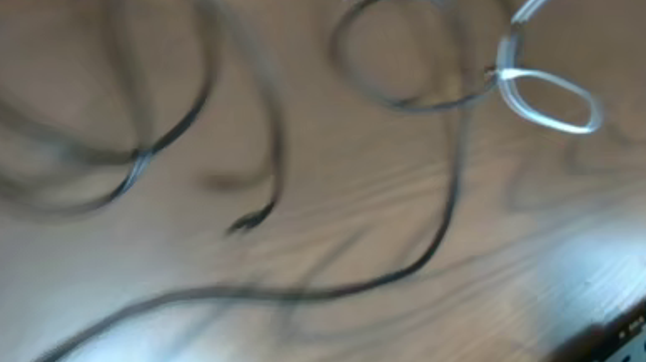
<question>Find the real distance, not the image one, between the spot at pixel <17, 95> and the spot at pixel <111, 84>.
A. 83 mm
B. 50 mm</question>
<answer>B</answer>
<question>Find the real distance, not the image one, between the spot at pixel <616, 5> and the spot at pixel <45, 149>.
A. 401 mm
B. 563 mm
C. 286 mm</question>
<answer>B</answer>
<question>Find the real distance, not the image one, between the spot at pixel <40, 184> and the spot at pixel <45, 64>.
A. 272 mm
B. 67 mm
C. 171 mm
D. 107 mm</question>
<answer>B</answer>
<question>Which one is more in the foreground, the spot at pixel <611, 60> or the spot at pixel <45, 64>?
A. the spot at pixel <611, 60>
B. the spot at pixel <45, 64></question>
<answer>B</answer>
